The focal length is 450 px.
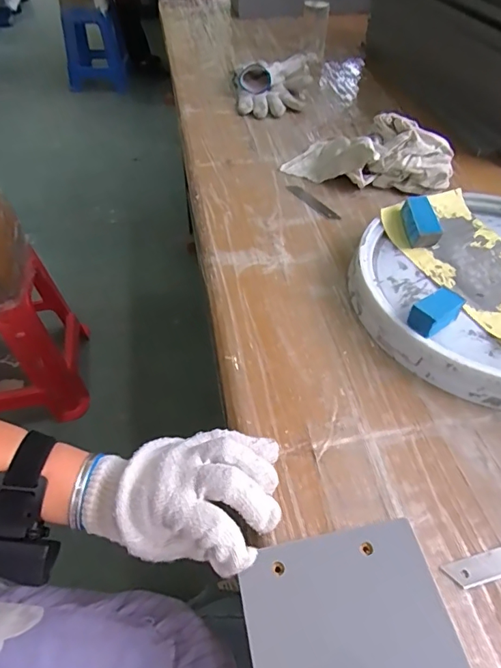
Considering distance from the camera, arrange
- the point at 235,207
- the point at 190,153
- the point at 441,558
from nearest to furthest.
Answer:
1. the point at 441,558
2. the point at 235,207
3. the point at 190,153

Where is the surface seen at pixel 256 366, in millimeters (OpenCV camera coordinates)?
(6, 32, 434)

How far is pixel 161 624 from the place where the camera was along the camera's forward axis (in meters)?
0.360

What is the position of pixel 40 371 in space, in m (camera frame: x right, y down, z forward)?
(-0.558, 0.099, 1.183)

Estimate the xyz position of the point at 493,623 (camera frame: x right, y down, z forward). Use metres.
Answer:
(0.161, 0.192, 0.296)

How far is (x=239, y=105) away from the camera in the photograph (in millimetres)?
822

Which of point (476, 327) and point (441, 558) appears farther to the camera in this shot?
point (476, 327)

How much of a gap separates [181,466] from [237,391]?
0.117m

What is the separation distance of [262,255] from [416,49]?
2.979 ft

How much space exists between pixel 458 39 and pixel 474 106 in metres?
0.171

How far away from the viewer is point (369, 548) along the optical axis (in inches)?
12.41

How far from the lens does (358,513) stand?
1.129 feet

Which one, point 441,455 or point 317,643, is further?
point 441,455

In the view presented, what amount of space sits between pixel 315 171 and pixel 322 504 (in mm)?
502

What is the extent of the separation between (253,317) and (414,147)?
13.98 inches

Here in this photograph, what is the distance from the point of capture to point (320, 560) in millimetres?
314

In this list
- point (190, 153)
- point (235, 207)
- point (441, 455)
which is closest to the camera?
point (441, 455)

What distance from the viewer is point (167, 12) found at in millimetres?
1291

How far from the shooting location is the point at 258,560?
0.306 metres

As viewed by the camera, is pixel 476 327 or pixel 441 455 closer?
pixel 441 455

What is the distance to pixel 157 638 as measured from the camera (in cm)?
34.7

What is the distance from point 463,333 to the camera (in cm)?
43.7

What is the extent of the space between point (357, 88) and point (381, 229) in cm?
68.7
